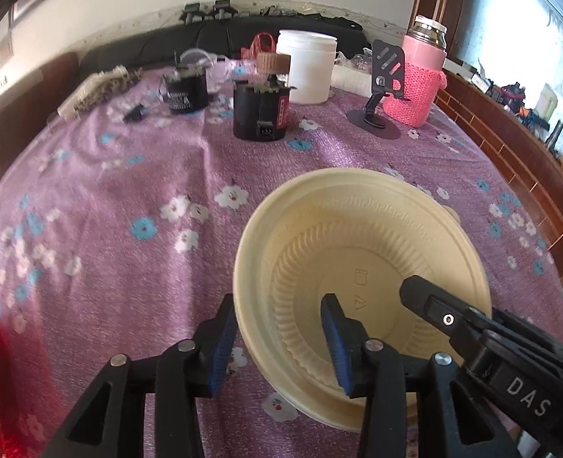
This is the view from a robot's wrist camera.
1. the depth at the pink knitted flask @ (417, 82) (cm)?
About 25.1cm from the camera.
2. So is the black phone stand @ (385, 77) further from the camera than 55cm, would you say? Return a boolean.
False
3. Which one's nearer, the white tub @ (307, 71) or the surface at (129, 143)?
The surface at (129, 143), it seems.
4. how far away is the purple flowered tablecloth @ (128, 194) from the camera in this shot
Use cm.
Roughly 17.7cm.
